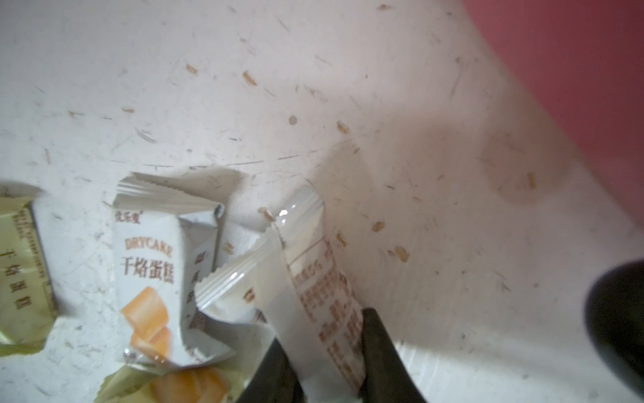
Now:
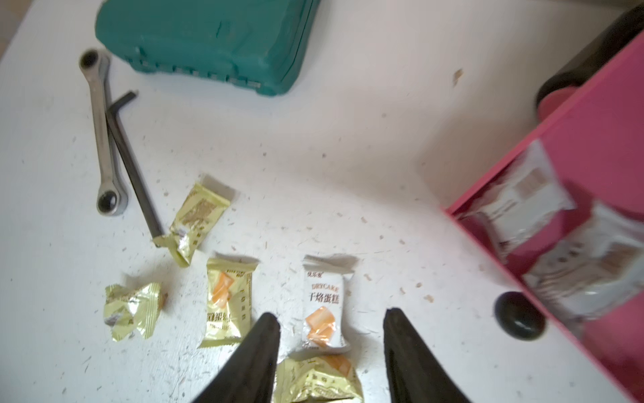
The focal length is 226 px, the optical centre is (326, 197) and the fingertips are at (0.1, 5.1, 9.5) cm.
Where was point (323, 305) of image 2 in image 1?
[149, 284]
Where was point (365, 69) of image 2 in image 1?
out of view
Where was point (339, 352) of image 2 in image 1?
[204, 365]
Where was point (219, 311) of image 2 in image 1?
out of view
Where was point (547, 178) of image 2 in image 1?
out of view
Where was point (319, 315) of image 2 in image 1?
[143, 305]
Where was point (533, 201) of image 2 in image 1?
out of view
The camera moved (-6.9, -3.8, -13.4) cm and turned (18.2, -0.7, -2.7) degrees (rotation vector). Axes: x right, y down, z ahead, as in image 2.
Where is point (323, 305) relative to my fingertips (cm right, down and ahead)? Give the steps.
Same point in image 1: (149, 284)
Lens distortion: small
Without the rotation = (149, 284) rotated by (-18.2, 0.7, 2.7) degrees = (113, 369)
Parallax in x = 113 − 323 = -210 px
Pixels from centre = 113 − 326 = -213 px
Depth = (focal length × move right − pixels from centre × move ahead) / parallax = (226 × (-6.9) − (-213) × (-13.4)) / (-210) = (-1559.4 − 2854.2) / (-210) = -4413.6 / (-210) = 21.0 cm
Right of the camera ≈ -0.2 cm
Down from the camera ≈ 9.4 cm
From the fingertips = (right, down, depth) − fingertips = (-0.2, 9.4, 21.0) − (0.1, 5.1, 9.5) = (-0.3, 4.3, 11.5) cm
Would the fingertips close on that exact spot? no
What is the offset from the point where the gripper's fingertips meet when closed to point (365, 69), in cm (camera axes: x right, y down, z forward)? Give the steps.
Same point in image 1: out of view, so can't triangulate
Depth ≈ 26.9 cm
Right of the camera ≈ 4.6 cm
Down from the camera ≈ -14.2 cm
From the fingertips = (right, down, depth) − fingertips = (4.6, -14.2, 26.9) − (0.1, 5.1, 9.5) = (4.5, -19.3, 17.4) cm
Would the fingertips close on that exact spot? no
